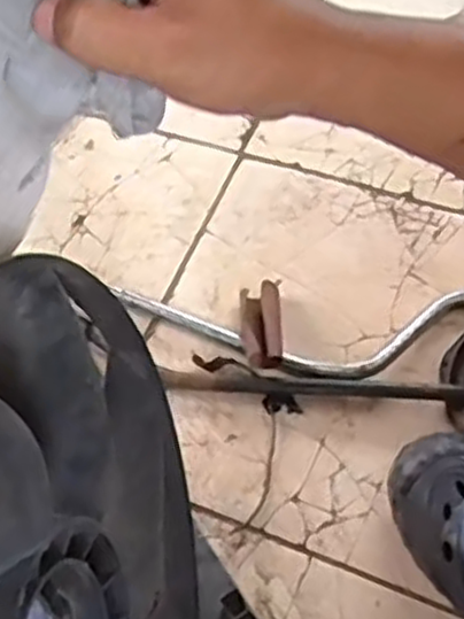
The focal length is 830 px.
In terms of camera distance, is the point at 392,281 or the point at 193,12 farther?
the point at 392,281

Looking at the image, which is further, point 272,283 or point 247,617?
point 272,283

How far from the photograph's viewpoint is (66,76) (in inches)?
12.86

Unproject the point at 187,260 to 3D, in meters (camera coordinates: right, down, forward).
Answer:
(-0.048, -0.054, 0.905)

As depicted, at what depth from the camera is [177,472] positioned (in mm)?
677

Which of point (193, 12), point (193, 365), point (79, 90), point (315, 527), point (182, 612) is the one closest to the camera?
point (193, 12)

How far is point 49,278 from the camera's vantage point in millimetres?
476

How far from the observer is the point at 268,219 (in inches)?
35.97

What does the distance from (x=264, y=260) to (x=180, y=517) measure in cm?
31.6

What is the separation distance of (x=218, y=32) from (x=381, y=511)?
0.55 m

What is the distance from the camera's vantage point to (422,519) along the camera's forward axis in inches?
27.89

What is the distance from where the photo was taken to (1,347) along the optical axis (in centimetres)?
45.0

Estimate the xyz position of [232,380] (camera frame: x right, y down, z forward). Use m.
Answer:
(0.000, 0.070, 0.824)

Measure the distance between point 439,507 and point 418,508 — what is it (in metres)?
0.02

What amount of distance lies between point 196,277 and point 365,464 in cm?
26.7

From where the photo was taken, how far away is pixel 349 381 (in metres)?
0.81

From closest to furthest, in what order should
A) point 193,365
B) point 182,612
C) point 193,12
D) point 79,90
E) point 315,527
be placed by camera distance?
point 193,12
point 79,90
point 182,612
point 315,527
point 193,365

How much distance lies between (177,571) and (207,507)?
97 mm

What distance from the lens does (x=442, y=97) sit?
31.1 centimetres

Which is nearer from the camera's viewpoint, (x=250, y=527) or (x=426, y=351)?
(x=250, y=527)

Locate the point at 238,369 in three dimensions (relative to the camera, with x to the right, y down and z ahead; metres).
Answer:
(0.006, 0.059, 0.829)

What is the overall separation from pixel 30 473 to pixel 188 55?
0.799 ft

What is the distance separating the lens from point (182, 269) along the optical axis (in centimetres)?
90.0
